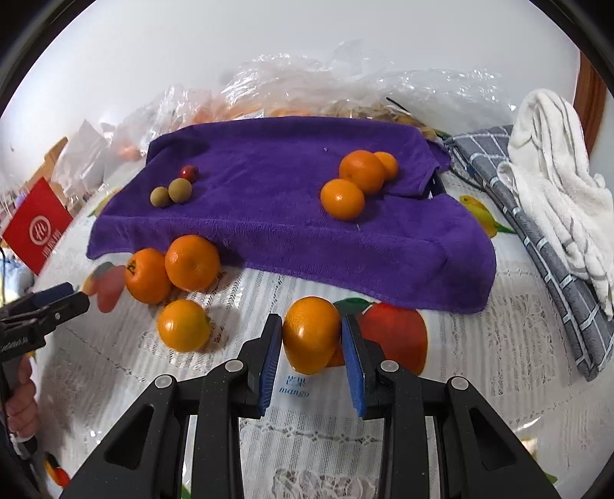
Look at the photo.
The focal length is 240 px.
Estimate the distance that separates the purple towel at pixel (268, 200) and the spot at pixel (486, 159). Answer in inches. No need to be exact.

10

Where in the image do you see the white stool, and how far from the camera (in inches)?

not visible

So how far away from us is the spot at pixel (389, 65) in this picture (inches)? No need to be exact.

9

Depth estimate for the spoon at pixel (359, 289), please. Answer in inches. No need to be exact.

no spoon visible

